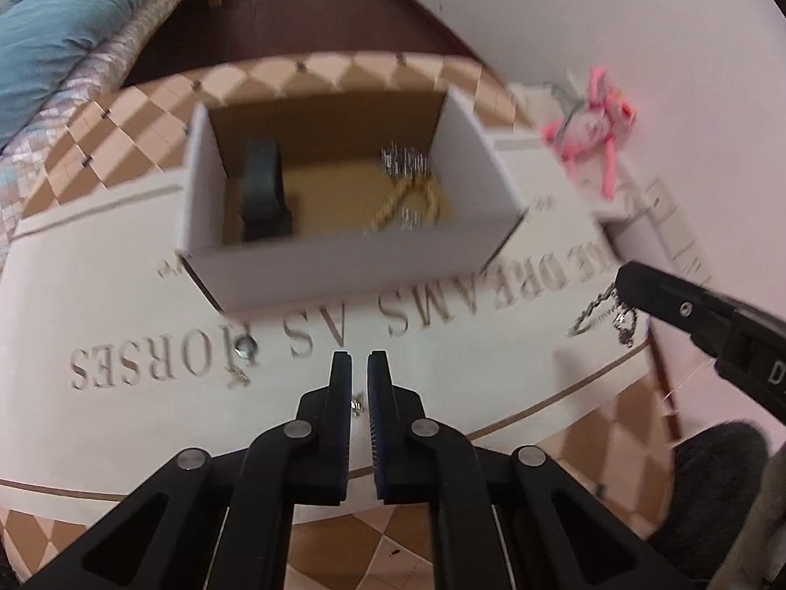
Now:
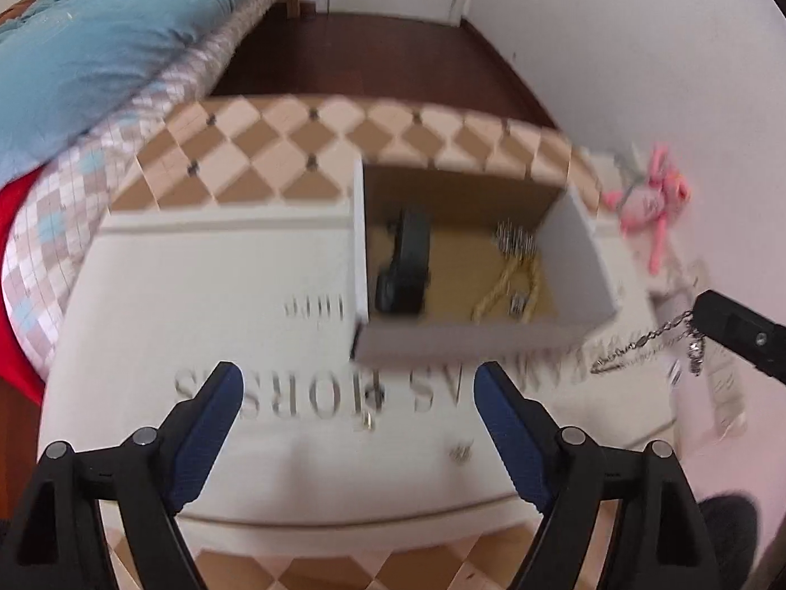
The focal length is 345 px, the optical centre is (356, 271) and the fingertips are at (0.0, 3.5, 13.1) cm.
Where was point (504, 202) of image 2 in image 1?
[378, 122]
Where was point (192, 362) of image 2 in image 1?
[83, 341]
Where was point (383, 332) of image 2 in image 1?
[213, 261]
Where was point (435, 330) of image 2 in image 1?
[279, 253]
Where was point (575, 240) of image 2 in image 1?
[465, 143]
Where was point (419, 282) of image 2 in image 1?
[270, 213]
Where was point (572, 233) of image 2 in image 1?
[461, 138]
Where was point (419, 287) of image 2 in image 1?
[273, 220]
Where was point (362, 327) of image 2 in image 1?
[186, 260]
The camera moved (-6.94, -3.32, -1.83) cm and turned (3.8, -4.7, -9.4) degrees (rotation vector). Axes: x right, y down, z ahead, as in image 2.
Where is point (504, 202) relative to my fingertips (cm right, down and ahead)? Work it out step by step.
Same point in image 1: (378, 122)
Lens distortion: too large to triangulate
Depth ≈ 26.2 cm
Right of the camera ≈ 12.2 cm
Down from the camera ≈ -5.6 cm
Offset = (right, down, depth) − fingertips = (12.2, -5.6, 26.2) − (0.0, 3.5, 13.1) = (12.2, -9.1, 13.1) cm
Between the fingers? no
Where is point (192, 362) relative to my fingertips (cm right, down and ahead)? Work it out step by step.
Same point in image 1: (83, 341)
Lens distortion: too large to triangulate
Depth ≈ 21.4 cm
Right of the camera ≈ -11.4 cm
Down from the camera ≈ 6.3 cm
Offset = (right, down, depth) − fingertips = (-11.4, 6.3, 21.4) − (0.0, 3.5, 13.1) = (-11.4, 2.8, 8.3) cm
Between the fingers? no
